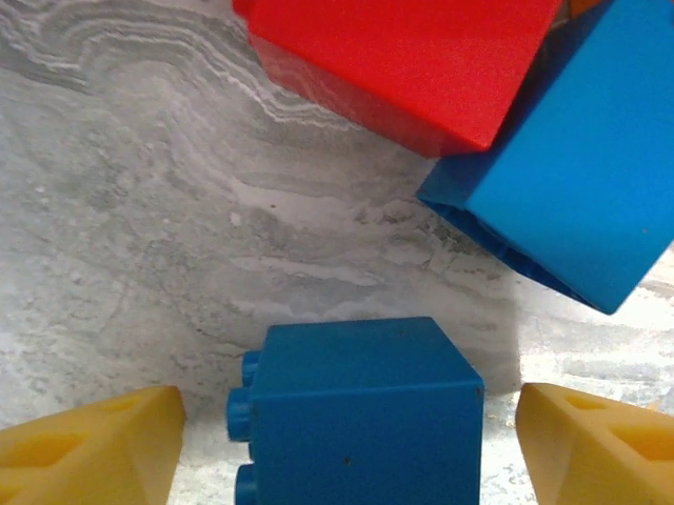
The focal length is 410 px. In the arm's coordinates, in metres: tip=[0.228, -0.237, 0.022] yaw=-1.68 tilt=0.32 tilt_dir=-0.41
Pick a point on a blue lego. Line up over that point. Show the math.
Blue lego: at (359, 412)
Where the gripper would land: (347, 408)
Offset right in the image ≈ 0.000 m
Offset up in the image ≈ 0.013 m
Image right, in the arm's axes = (cos(yaw), sin(yaw)) = (cos(-1.68), sin(-1.68)) = (-0.109, -0.994)
Image up, in the arm's axes = (-sin(yaw), cos(yaw)) = (0.994, -0.109)
Move = offset right * image right + offset up * image up = 0.000 * (-0.109, -0.994) + 0.013 * (0.994, -0.109) = (0.013, -0.001) m
Target = tip + move = (0.228, -0.237) + (0.013, -0.001) = (0.241, -0.238) m
Distance to move = sqrt(0.013^2 + (-0.001)^2) = 0.013 m
Already lined up (within 0.02 m)? 0.013 < 0.02, so yes
